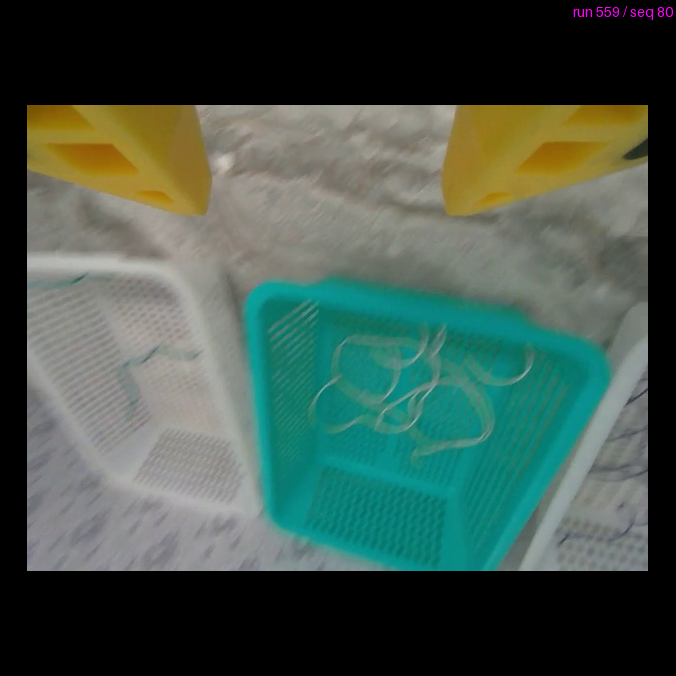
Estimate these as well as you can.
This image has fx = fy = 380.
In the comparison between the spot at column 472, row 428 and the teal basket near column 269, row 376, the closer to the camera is the teal basket near column 269, row 376.
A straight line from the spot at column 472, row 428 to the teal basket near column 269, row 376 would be 24.1 centimetres long.
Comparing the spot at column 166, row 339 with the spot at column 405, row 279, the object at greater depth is the spot at column 166, row 339.
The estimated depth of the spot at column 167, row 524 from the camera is 51.4 centimetres.
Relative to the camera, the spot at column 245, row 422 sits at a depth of 42.3 centimetres.
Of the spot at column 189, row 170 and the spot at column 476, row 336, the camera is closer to the spot at column 189, row 170.
